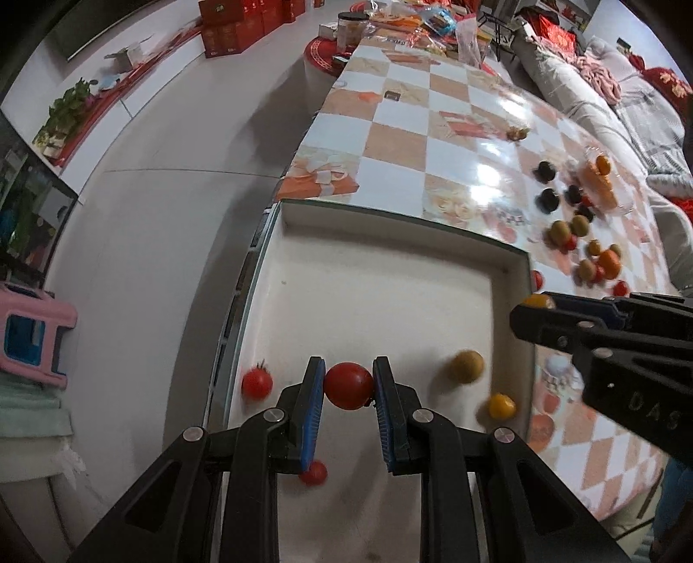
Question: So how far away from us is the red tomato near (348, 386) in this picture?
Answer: 10.8 cm

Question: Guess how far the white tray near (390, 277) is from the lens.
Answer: 20.7 cm

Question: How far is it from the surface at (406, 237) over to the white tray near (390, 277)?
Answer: 3.6 cm

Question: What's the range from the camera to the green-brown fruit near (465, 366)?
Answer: 16.6 cm

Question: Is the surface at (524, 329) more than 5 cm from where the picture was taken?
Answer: yes

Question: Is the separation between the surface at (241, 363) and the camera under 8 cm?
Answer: no

